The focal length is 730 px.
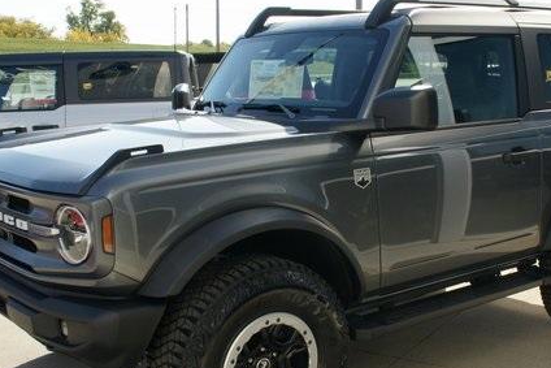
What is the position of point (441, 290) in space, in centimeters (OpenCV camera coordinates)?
(97, 62, 420)

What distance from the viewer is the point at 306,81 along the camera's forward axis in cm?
381

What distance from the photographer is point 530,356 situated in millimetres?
4184

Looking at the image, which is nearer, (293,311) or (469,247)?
(293,311)

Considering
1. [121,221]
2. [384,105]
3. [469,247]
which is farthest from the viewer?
[469,247]

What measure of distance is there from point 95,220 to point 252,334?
81 centimetres

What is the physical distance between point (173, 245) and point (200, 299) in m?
0.25

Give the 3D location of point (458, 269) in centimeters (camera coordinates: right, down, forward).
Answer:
(98, 46, 387)

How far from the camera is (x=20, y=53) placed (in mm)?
8064

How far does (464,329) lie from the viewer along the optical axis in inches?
185

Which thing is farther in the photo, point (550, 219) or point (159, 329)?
point (550, 219)

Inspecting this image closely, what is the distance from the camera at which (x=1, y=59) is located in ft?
26.4

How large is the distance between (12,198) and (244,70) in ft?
5.37

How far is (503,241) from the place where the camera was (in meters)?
3.97

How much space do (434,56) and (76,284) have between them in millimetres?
2123

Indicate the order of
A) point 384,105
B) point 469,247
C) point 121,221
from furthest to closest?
point 469,247, point 384,105, point 121,221

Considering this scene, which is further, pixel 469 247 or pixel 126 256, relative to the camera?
pixel 469 247

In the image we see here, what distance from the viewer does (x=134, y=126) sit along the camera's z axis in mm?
3828

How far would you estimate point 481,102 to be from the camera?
156 inches

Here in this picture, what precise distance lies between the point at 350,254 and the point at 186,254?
0.82 meters

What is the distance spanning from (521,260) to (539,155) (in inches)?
24.7

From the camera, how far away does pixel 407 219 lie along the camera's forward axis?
11.5ft

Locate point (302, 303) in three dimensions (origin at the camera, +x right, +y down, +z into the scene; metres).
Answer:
(0.11, 0.51, 3.11)
